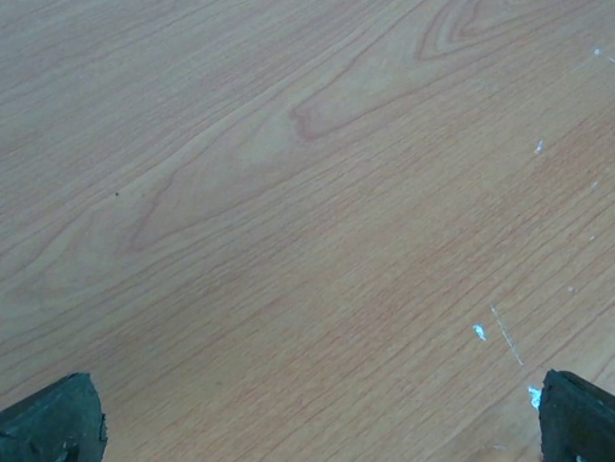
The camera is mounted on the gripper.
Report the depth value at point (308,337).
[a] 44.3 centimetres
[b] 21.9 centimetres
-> [b]
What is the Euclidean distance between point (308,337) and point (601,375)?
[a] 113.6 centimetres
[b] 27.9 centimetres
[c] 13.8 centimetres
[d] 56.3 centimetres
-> [c]
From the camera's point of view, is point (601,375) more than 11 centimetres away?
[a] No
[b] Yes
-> [b]
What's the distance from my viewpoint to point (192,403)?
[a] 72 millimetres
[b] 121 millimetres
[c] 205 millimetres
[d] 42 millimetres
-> [c]
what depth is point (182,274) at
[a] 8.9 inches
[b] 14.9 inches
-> [a]
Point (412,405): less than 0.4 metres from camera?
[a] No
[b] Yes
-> [b]
